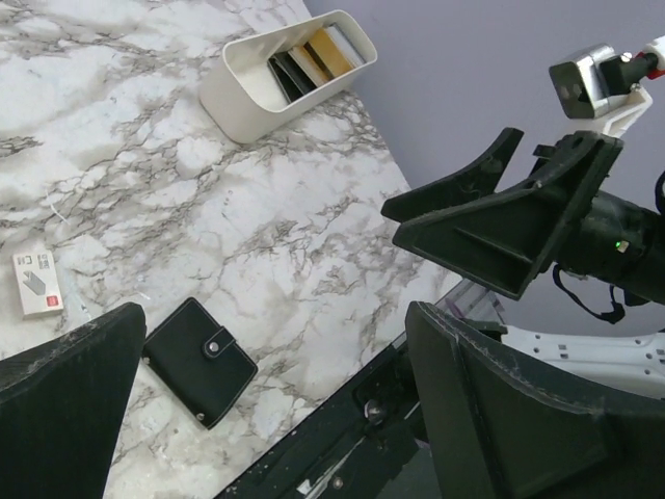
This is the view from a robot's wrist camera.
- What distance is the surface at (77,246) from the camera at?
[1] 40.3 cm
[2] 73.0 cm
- [1] 40.3 cm
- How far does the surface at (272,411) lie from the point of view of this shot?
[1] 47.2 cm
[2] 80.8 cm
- [1] 47.2 cm
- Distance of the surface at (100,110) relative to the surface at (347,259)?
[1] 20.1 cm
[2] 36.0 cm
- [2] 36.0 cm
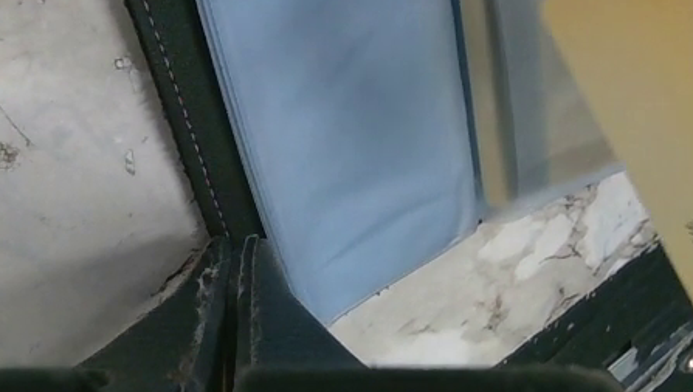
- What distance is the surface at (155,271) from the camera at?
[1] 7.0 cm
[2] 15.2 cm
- [2] 15.2 cm
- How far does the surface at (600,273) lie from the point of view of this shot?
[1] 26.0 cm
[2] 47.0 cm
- [1] 26.0 cm
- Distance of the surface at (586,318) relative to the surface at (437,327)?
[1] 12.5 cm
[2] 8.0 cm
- [2] 8.0 cm
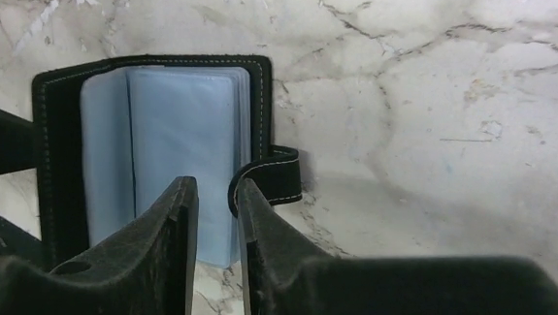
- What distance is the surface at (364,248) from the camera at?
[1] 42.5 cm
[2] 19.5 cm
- [2] 19.5 cm
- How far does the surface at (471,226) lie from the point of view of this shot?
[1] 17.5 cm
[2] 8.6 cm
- [1] 17.5 cm
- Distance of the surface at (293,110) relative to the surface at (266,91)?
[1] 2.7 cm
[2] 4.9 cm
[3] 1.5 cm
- [3] 1.5 cm
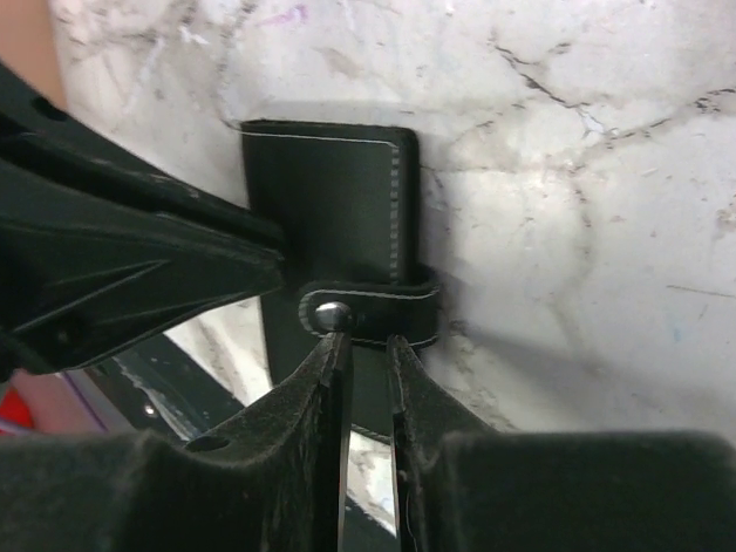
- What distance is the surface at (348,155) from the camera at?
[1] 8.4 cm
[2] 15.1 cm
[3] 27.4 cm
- [2] 15.1 cm
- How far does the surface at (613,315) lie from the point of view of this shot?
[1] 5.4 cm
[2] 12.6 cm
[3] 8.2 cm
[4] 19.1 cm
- [2] 12.6 cm
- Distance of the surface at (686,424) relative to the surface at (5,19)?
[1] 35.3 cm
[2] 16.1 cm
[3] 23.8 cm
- [1] 35.3 cm
